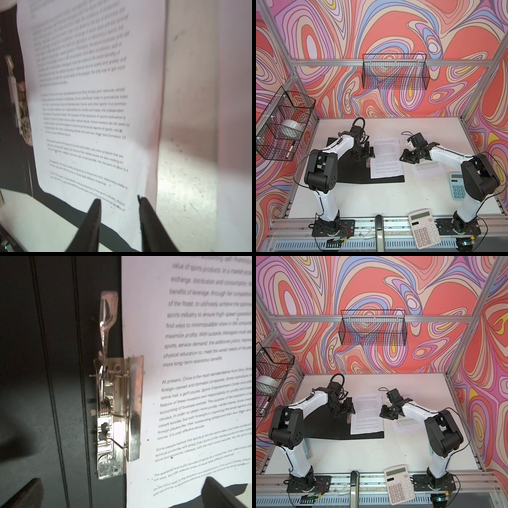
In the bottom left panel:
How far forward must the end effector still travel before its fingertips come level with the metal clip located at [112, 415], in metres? 0.036 m or so.
